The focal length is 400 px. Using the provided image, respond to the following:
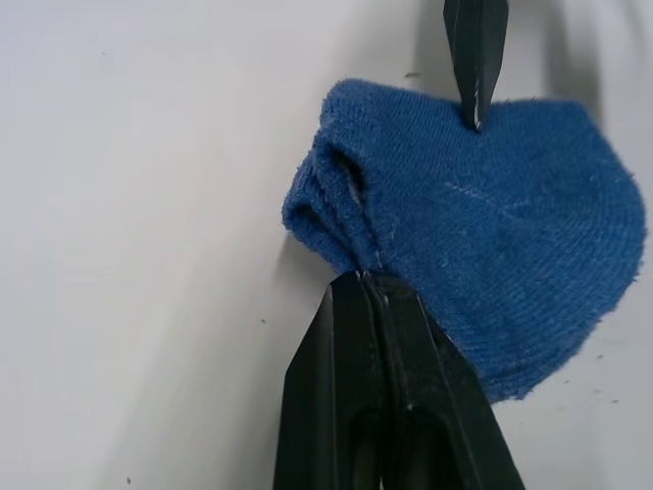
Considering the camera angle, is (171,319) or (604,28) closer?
(171,319)

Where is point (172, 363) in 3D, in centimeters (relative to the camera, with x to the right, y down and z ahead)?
(-4.6, 3.6, 12.1)

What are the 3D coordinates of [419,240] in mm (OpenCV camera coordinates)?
(24, -1, 103)

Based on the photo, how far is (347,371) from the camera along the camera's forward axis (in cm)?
6.2

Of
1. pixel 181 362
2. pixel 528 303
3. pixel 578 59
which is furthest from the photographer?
pixel 578 59

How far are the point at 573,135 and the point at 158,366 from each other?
0.480 ft

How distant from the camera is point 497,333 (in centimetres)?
9.2

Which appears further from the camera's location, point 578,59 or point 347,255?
point 578,59

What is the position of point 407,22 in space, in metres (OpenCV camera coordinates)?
(0.040, -0.108, 0.198)

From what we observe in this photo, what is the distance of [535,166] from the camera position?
0.399 feet

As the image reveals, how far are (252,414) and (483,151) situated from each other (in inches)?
4.02

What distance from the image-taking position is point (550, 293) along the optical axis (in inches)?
3.67

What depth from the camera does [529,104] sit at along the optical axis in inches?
5.30

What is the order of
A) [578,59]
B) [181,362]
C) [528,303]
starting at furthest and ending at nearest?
1. [578,59]
2. [181,362]
3. [528,303]

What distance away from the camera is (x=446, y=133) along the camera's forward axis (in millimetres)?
124

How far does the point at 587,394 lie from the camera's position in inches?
4.04

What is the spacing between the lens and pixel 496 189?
0.383 ft

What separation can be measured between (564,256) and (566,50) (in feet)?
0.42

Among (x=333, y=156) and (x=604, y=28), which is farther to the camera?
(x=604, y=28)

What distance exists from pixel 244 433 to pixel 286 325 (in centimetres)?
3.1

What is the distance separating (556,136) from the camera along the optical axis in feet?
0.42

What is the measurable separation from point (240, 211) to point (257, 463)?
0.267ft
